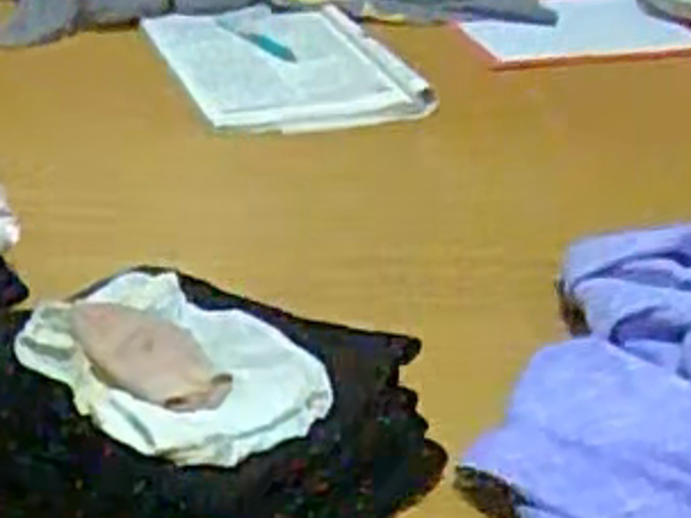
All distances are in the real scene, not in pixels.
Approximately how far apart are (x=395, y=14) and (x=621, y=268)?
60.5 cm

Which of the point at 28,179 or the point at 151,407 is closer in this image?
the point at 151,407

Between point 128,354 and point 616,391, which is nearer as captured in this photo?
point 128,354

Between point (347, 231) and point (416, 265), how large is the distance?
74mm

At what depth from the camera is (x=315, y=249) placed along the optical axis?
4.290 ft

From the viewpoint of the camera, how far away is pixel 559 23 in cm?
155.6

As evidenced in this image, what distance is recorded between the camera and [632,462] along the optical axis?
78.5 centimetres

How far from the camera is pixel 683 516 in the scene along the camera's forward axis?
74.8cm

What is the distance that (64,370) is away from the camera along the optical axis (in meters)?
0.73

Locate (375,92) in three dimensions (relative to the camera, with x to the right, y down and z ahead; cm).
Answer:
(2.8, -15.9, 125.5)

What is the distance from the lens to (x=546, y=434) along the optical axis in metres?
0.79

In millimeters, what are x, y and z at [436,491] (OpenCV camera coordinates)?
(54, 136, 791)

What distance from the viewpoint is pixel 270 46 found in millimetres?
1378

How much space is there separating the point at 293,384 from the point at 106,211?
0.62 m

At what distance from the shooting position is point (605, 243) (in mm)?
986

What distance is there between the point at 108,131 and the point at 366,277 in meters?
0.29

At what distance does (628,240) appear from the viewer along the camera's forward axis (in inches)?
38.36

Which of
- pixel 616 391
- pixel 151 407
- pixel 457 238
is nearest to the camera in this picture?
pixel 151 407

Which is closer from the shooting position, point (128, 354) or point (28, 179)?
point (128, 354)

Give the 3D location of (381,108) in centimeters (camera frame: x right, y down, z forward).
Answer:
(3.5, -14.3, 125.4)

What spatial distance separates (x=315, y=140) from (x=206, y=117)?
0.358 ft

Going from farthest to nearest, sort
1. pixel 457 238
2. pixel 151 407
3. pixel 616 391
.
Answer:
1. pixel 457 238
2. pixel 616 391
3. pixel 151 407

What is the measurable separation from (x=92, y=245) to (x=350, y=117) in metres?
0.29
